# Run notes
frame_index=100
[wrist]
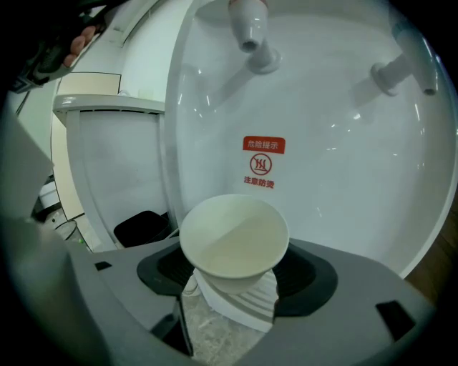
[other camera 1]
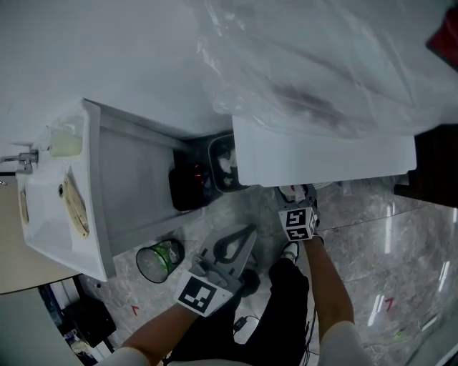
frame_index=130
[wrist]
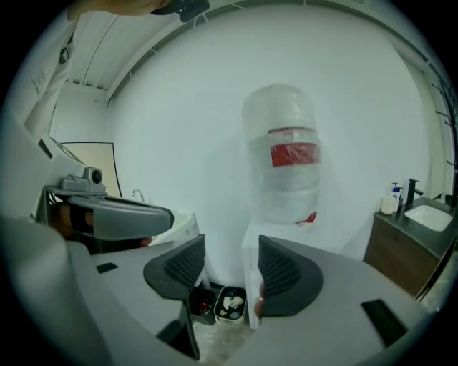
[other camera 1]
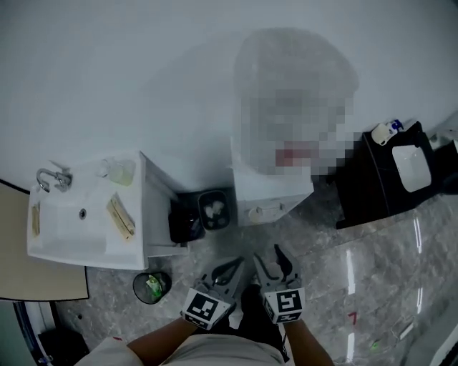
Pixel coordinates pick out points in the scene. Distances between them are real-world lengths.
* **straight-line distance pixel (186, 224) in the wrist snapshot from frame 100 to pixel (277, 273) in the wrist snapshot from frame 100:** 7.8 cm
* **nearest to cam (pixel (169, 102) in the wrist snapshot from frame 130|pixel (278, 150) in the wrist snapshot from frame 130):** Pixel (278, 150) in the wrist snapshot from frame 130
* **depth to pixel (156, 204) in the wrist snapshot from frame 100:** 53.3 cm
